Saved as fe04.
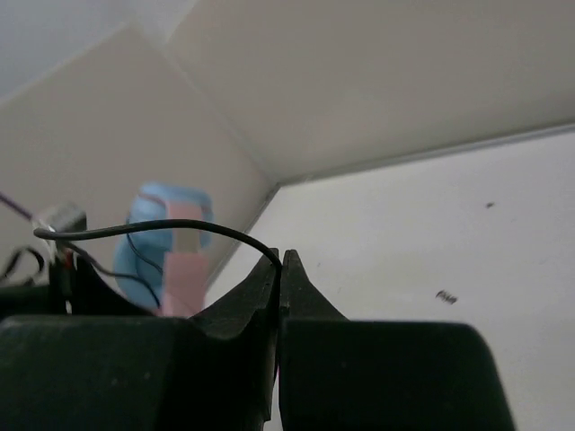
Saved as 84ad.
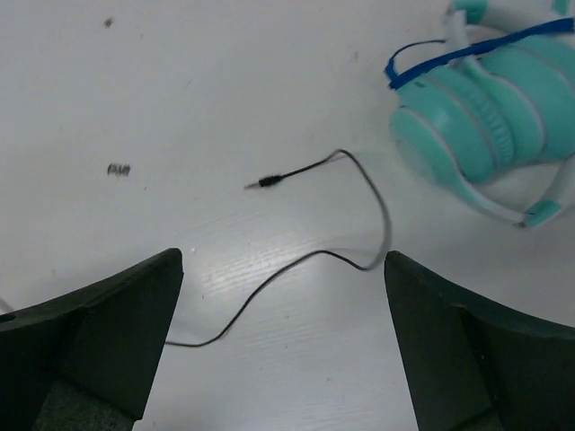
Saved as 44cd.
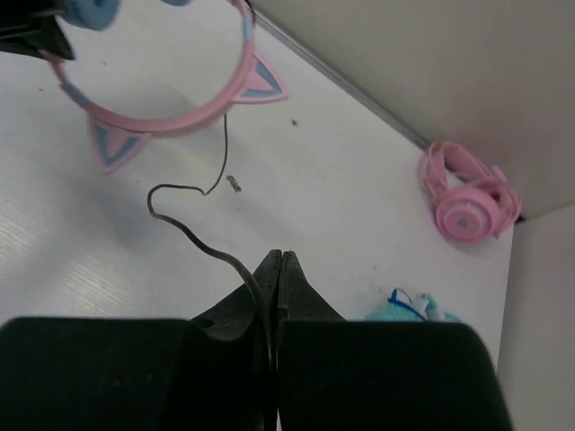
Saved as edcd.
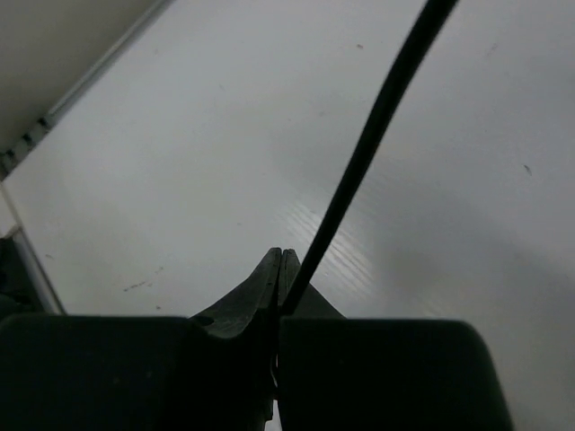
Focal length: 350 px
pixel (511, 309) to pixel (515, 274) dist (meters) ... 0.020
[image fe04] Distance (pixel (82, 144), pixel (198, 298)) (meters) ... 0.668
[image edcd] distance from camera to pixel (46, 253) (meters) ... 0.344
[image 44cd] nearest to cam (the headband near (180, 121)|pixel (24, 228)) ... headband near (180, 121)
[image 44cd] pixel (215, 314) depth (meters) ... 0.081
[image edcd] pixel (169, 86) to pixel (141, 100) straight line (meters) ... 0.038
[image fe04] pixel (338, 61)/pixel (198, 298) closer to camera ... pixel (198, 298)
